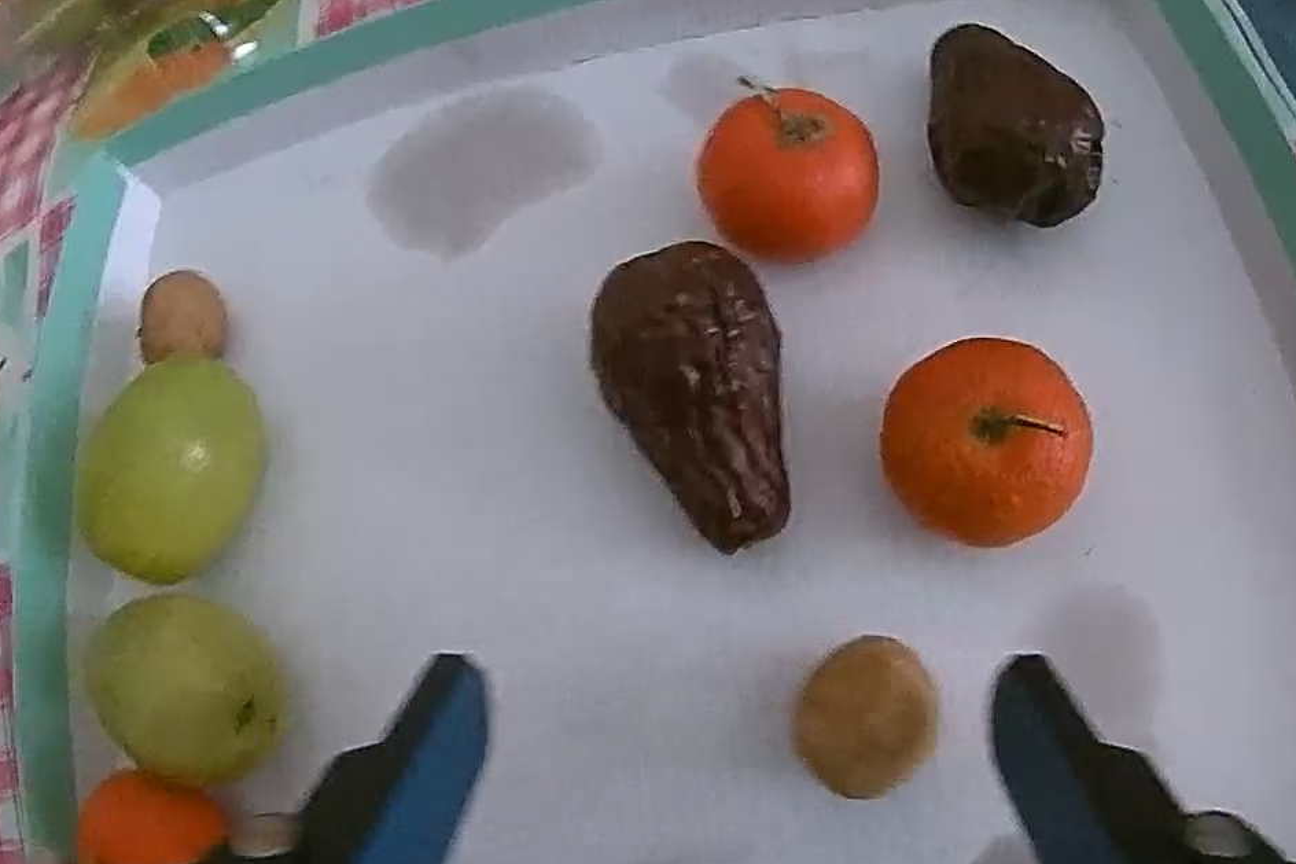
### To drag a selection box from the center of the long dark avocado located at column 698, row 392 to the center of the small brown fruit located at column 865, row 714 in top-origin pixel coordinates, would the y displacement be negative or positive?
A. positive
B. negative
A

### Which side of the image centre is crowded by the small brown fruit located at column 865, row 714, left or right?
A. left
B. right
B

